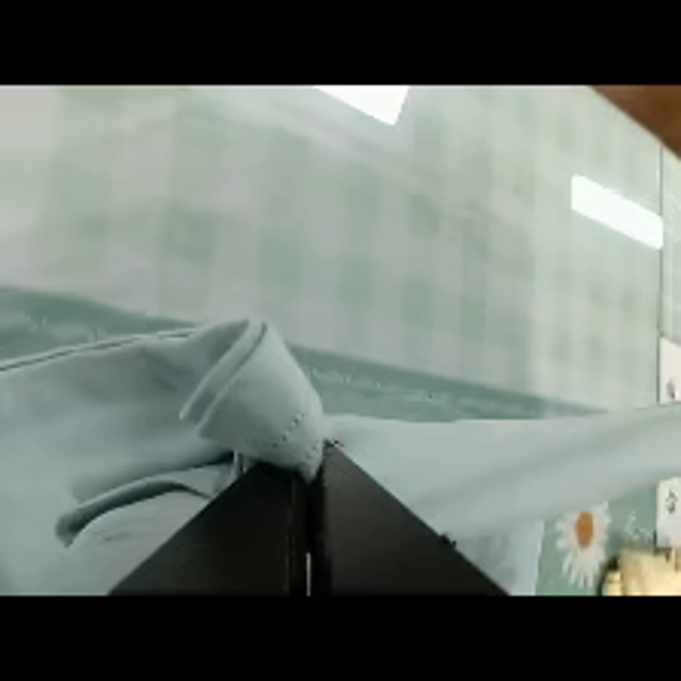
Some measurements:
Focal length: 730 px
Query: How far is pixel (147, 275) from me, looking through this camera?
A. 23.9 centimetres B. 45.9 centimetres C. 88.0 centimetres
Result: B.
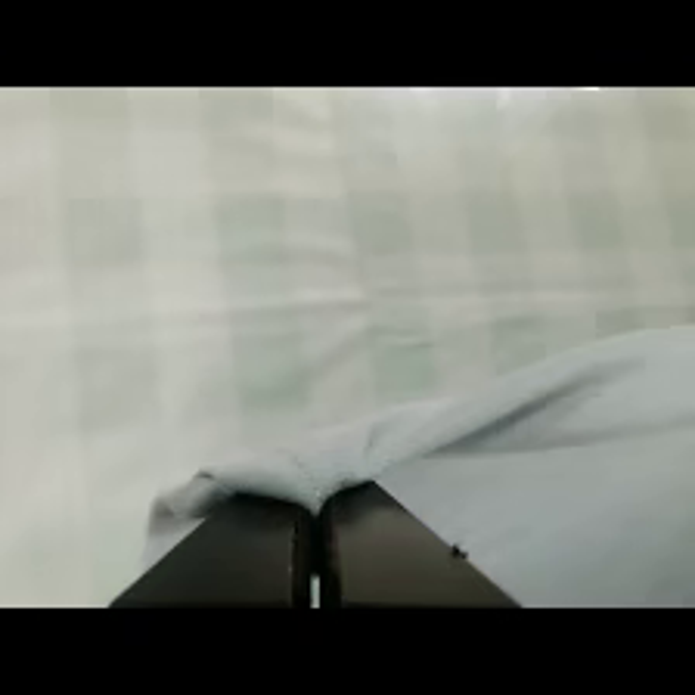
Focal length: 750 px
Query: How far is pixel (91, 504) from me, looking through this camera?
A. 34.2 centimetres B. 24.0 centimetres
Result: A.
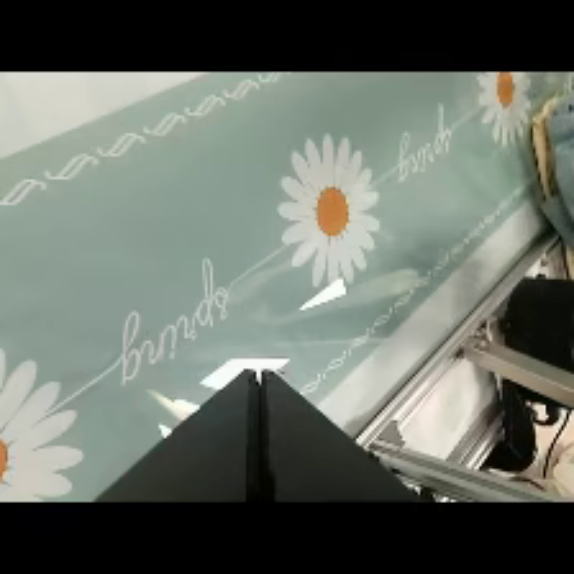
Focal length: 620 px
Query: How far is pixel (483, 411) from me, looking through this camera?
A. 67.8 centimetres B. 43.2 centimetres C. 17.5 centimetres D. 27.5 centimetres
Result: A.
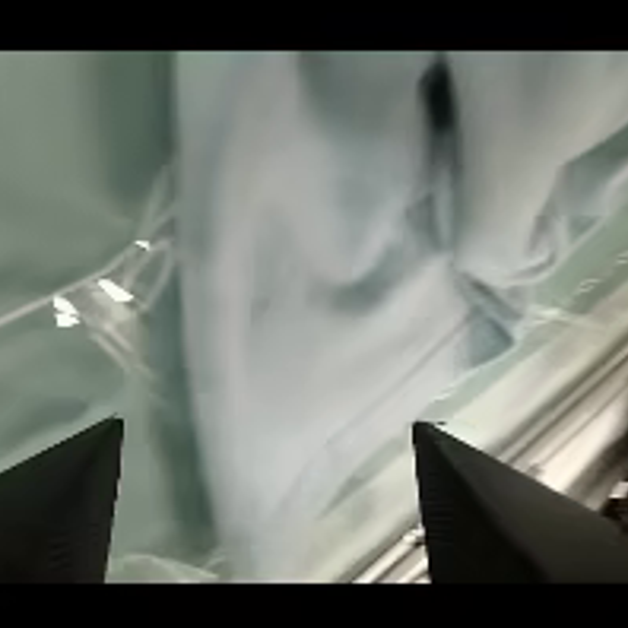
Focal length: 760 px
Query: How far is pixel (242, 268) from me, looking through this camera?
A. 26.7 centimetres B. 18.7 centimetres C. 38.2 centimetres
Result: B.
